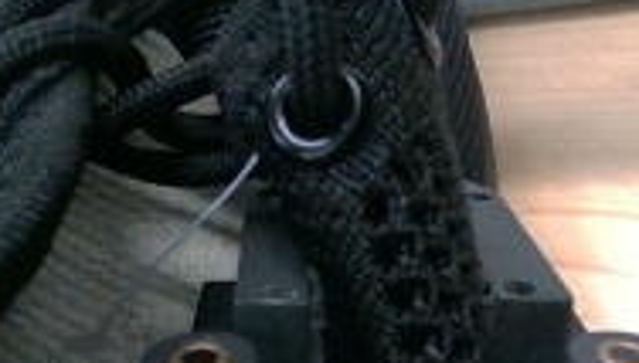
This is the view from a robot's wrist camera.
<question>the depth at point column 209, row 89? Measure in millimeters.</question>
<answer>91 mm</answer>
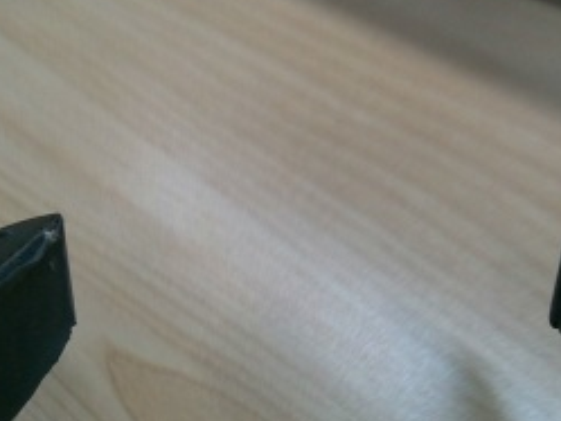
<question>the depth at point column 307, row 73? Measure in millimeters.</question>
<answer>178 mm</answer>
